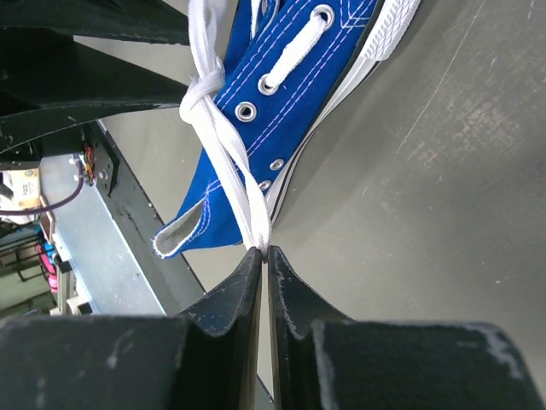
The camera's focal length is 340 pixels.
> Tell me how far into the scene pixel (138, 207) sits, measured from the camera.
Options: 42.6 centimeters | 72.7 centimeters
42.6 centimeters
> Which is the more distant of pixel (18, 292) and pixel (491, 235)?
Options: pixel (491, 235) | pixel (18, 292)
pixel (18, 292)
> Range to pixel (297, 66)?
Options: 14.1 centimeters | 20.5 centimeters
14.1 centimeters
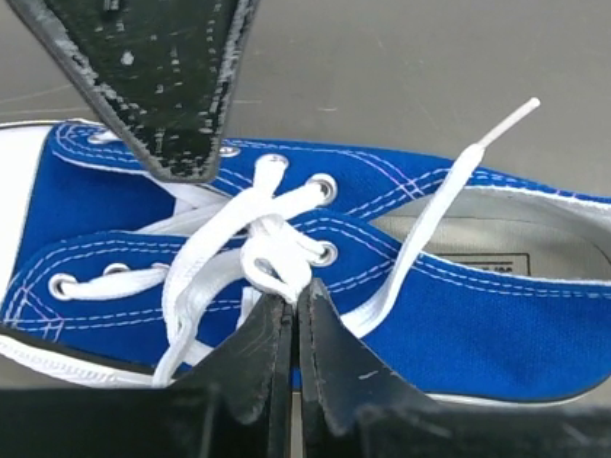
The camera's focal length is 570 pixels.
> Tell me how far into the scene pixel (480, 74) sits, measured from the camera.
Options: 9.0 centimeters | 14.8 centimeters | 24.3 centimeters
24.3 centimeters
> Which is the more distant of pixel (243, 118) and pixel (243, 399)?
Options: pixel (243, 399) | pixel (243, 118)
pixel (243, 118)
> Range to pixel (141, 429)?
Options: 3.3 centimeters | 2.2 centimeters | 1.4 centimeters | 0.9 centimeters
3.3 centimeters
